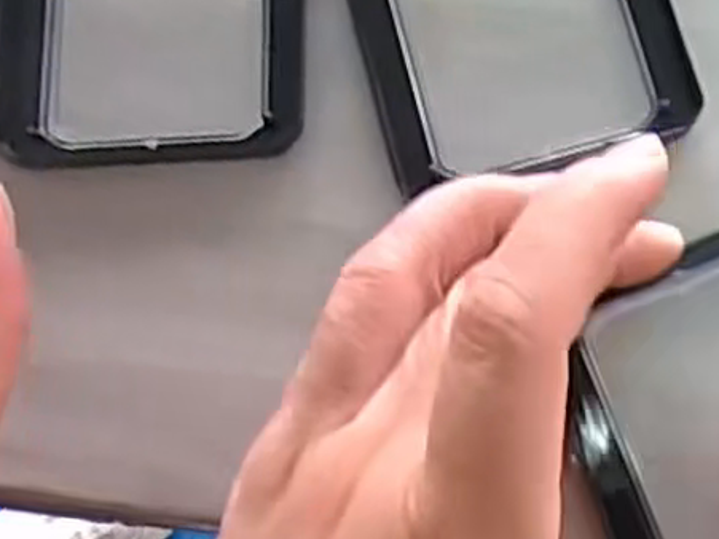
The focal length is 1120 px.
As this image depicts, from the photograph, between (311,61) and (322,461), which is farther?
(311,61)

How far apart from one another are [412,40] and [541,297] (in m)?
0.109

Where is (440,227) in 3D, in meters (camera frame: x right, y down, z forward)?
(0.015, -0.008, 0.203)

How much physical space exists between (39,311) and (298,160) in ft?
0.209

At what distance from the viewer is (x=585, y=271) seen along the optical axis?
0.554 ft

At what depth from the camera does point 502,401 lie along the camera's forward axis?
6.51 inches

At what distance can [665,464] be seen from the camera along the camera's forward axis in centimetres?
22.9

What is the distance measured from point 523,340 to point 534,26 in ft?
0.365

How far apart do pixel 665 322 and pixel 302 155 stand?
89mm

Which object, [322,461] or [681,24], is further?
[681,24]

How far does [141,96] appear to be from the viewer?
0.875 ft

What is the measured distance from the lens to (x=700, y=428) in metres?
0.229

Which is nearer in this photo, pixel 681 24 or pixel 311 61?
pixel 681 24

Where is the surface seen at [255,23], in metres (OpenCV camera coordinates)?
(-0.023, -0.056, 0.266)

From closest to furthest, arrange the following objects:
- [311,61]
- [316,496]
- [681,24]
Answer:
[316,496] < [681,24] < [311,61]

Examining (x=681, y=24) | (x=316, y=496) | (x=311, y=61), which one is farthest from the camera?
(x=311, y=61)

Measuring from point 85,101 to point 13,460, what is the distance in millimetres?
81

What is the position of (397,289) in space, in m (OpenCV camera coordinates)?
(0.007, 0.004, 0.199)

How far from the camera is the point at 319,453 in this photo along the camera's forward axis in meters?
0.196

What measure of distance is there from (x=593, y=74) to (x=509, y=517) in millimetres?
118

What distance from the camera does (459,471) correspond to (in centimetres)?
16.9

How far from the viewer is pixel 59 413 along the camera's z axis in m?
0.252

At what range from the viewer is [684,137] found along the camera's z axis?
23.6cm
